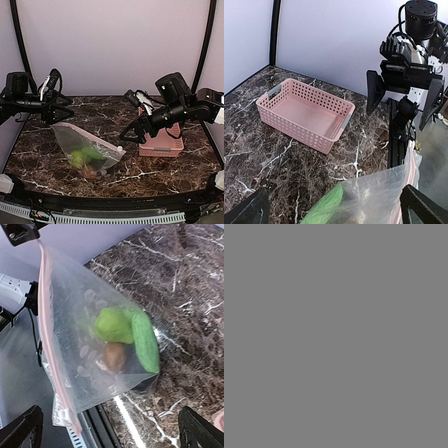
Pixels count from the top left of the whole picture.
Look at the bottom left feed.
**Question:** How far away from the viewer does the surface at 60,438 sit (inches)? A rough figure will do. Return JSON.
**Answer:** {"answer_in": 14}

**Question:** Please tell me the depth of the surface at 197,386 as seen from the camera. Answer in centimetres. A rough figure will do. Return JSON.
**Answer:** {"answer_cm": 30}

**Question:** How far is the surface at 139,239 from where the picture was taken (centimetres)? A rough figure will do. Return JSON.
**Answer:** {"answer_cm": 57}

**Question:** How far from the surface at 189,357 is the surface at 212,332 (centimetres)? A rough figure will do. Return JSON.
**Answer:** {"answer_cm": 9}

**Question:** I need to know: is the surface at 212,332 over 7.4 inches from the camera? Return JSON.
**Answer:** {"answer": true}

